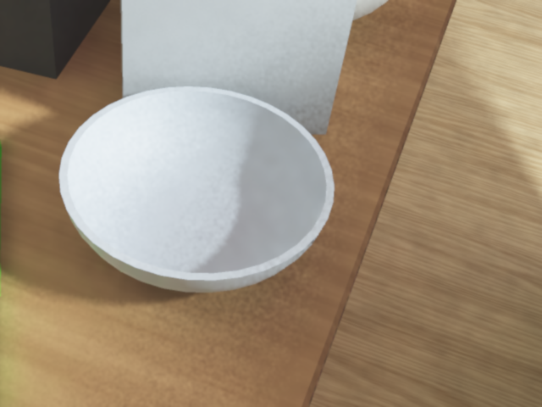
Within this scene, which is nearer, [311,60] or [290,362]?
[290,362]

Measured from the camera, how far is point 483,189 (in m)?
1.316

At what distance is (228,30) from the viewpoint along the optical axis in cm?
32.7

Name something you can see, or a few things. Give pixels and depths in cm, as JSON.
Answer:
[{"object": "bowl", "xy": [196, 188], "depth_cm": 33.8}]

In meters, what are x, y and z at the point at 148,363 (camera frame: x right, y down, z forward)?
(-0.044, 0.057, 0.281)

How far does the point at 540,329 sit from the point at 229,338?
3.065 ft

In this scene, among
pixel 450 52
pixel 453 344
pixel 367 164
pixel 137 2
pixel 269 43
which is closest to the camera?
pixel 137 2

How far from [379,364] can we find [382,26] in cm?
68.4

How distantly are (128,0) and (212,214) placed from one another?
3.62 inches

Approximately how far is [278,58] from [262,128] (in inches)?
1.20

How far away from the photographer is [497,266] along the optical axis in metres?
1.200

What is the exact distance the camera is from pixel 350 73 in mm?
416

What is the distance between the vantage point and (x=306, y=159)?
1.081 ft

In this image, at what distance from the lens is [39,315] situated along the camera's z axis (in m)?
0.290

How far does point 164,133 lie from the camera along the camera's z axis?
344 mm

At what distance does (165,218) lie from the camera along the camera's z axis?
0.324 meters

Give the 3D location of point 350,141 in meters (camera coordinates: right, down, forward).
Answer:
(0.038, -0.030, 0.378)

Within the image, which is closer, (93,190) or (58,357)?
(58,357)
